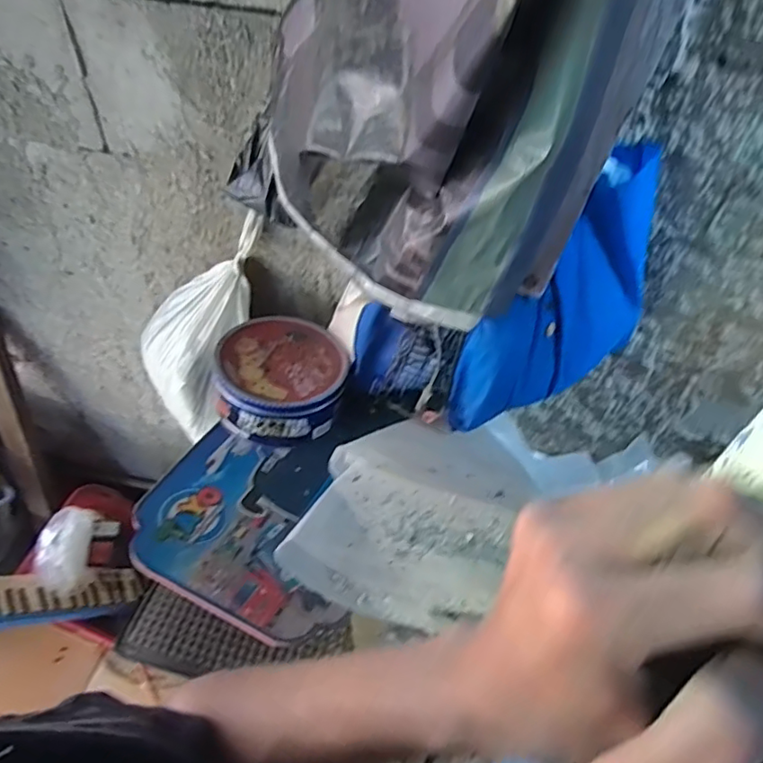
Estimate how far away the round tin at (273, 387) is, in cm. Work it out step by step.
Edge pixels: (212, 379), (347, 379)
True size ~ 19.5 cm
Apparent size = 347 - 212 = 135 px
Focal length ~ 580 px
Distance = focal length * true size / apparent size = 580 * 19.5 / 135 = 83.8 cm
